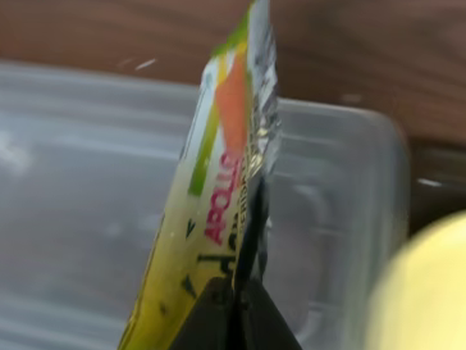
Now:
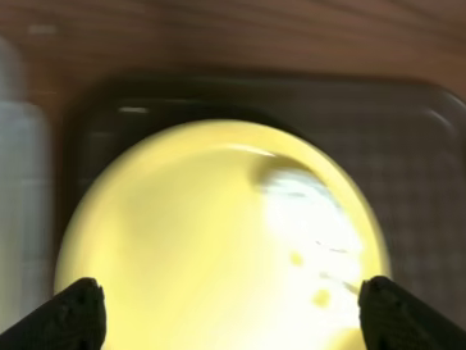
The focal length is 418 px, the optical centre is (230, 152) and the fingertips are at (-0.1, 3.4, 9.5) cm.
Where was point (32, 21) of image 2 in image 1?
[340, 91]
